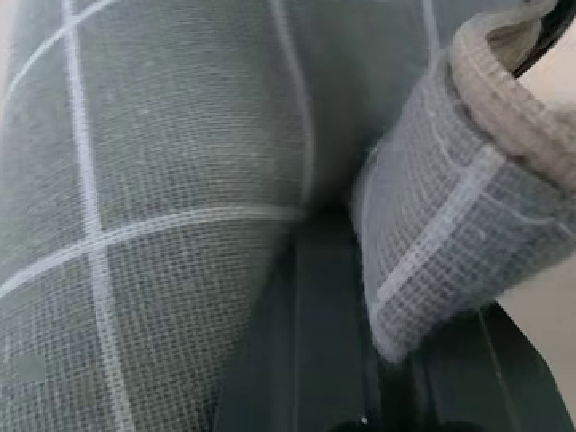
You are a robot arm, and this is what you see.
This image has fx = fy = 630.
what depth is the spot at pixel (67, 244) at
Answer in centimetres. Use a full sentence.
The distance from the camera to the spot at pixel (67, 244) is 7.6 cm.
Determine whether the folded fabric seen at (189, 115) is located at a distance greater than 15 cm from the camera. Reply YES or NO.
NO
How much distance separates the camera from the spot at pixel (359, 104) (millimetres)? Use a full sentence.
Relative to the camera, the spot at pixel (359, 104) sits at a depth of 92 mm.
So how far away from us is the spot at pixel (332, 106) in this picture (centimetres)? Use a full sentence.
The spot at pixel (332, 106) is at a depth of 9.0 cm.
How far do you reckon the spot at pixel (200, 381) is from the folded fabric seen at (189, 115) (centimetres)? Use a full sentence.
Between the spot at pixel (200, 381) and the folded fabric seen at (189, 115), the distance is 3.3 cm.
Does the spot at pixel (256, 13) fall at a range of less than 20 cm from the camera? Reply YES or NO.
YES
